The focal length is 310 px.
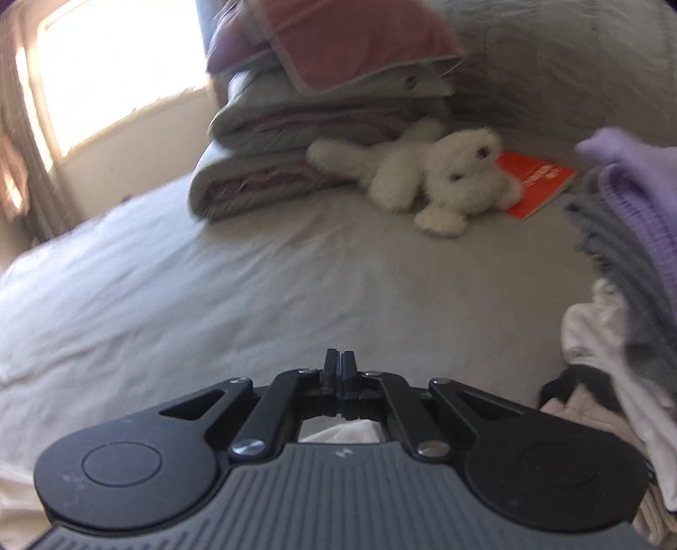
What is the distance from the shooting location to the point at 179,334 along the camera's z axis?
0.340 meters

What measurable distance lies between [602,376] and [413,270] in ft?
0.756

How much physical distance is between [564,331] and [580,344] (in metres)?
0.019

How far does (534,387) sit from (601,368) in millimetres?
65

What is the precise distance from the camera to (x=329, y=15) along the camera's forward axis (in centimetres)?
34.4

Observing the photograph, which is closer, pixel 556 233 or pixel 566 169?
pixel 556 233

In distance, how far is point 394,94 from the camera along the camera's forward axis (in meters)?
0.521

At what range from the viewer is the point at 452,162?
0.377 meters

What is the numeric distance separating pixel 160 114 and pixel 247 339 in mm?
2368

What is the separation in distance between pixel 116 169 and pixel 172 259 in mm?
2136

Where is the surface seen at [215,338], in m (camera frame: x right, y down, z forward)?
(-0.138, 0.063, 0.323)

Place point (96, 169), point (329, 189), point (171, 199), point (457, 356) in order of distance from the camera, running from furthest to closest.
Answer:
point (96, 169), point (171, 199), point (329, 189), point (457, 356)

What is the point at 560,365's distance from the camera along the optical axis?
0.208 m

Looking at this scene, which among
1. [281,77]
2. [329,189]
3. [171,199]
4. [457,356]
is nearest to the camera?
[457,356]

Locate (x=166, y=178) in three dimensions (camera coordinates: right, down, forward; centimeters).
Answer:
(-134.3, -79.0, 207.6)

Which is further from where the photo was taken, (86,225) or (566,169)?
(86,225)

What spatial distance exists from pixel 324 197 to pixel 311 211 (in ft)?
0.190

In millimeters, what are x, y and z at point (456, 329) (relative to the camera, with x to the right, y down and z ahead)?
(104, 43, 268)

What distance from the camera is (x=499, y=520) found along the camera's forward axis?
36 mm

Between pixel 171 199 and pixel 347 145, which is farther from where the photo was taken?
pixel 171 199

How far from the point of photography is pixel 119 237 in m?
0.748

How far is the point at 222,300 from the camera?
0.376m

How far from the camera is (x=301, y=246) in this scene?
437 mm
